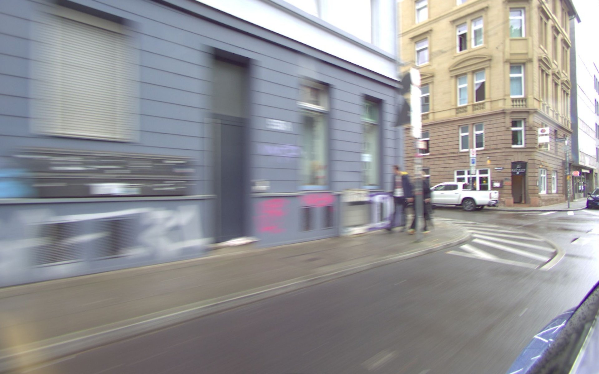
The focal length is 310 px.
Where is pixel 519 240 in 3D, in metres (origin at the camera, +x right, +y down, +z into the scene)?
(6.31, 1.55, 8.70)

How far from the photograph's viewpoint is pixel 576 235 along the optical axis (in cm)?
959

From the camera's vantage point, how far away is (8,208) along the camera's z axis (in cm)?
406

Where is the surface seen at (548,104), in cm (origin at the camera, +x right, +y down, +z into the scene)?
(1877, -562, 2298)

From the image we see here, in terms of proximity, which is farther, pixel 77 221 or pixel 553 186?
pixel 553 186

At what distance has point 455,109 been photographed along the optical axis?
24088 mm

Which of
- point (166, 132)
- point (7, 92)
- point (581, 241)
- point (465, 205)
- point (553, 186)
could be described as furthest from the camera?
point (553, 186)

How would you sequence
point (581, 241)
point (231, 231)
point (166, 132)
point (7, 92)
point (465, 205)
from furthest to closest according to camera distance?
point (465, 205) → point (581, 241) → point (231, 231) → point (166, 132) → point (7, 92)

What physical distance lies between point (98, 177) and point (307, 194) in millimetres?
4335

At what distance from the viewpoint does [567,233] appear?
9.97 m

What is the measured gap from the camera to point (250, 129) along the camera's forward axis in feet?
22.1

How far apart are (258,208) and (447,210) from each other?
1592 cm

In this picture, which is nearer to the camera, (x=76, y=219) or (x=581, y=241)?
(x=76, y=219)

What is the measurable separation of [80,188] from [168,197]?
127 cm

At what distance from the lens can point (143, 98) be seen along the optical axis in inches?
203

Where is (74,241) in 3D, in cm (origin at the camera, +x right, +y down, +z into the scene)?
(-323, 82, 452)

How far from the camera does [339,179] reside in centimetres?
823

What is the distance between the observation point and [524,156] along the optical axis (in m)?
21.5

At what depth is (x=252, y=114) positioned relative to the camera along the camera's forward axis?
6679 millimetres

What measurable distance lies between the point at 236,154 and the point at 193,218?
1628mm

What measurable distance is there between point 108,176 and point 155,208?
0.88m

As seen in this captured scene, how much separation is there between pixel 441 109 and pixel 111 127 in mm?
25325

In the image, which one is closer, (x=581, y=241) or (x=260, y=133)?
(x=260, y=133)
